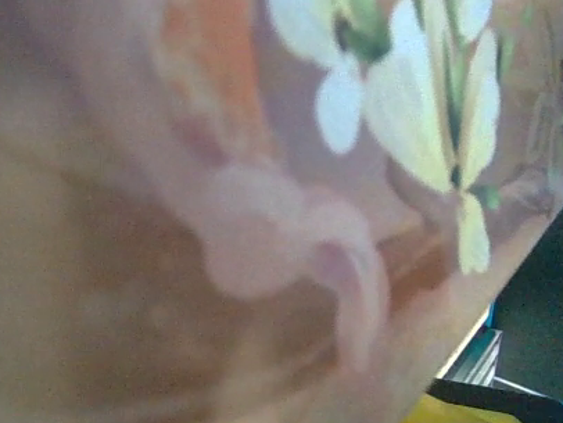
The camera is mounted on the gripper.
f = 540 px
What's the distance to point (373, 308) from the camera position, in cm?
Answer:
That's 6.0 centimeters.
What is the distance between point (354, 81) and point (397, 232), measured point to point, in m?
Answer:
~0.018 meters
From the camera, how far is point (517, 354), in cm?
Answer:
The depth is 64.4 centimeters.
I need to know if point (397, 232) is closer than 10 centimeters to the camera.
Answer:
Yes.
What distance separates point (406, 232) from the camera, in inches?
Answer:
Depth: 2.5 inches.
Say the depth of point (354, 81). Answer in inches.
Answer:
2.2 inches, roughly.
